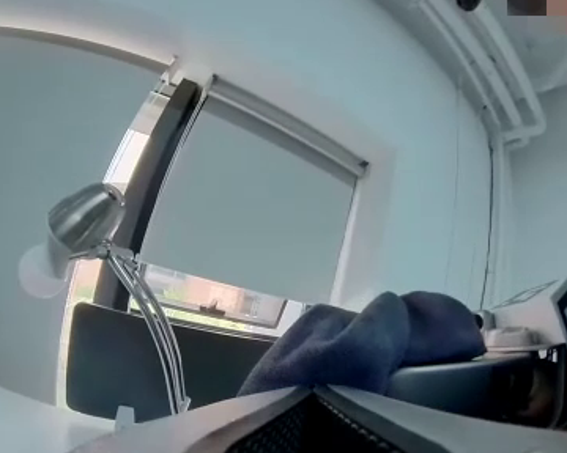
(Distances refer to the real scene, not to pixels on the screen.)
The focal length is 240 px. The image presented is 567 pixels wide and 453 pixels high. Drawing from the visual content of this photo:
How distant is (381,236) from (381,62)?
0.849m

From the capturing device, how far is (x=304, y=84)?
0.771 m

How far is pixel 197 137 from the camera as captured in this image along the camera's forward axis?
31.11 inches

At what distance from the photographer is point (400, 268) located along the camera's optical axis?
0.817 metres

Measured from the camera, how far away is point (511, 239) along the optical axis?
127.7 cm

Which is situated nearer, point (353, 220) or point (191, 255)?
point (191, 255)

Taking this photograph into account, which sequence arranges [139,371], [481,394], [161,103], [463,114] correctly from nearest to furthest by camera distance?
1. [481,394]
2. [139,371]
3. [161,103]
4. [463,114]

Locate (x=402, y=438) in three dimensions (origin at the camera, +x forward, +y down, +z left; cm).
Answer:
(4.9, 6.4, -3.5)

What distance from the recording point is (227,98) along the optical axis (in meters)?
0.828

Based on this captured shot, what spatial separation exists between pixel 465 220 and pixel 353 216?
0.724 metres

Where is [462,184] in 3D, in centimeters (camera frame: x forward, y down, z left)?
(114.6, -27.8, -100.2)

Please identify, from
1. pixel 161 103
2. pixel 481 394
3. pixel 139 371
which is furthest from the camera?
pixel 161 103

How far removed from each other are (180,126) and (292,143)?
0.409 metres

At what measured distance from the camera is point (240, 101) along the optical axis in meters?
0.841

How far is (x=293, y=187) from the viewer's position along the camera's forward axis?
0.903 metres

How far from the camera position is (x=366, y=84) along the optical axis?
901 mm

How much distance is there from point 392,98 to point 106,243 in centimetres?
116.2

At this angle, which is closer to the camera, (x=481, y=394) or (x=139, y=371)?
(x=481, y=394)

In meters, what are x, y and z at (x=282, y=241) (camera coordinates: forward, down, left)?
(0.852, 0.053, 0.004)

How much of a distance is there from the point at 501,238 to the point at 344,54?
1461 mm

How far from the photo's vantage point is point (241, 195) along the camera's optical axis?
0.819m

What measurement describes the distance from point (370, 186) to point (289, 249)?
445 mm
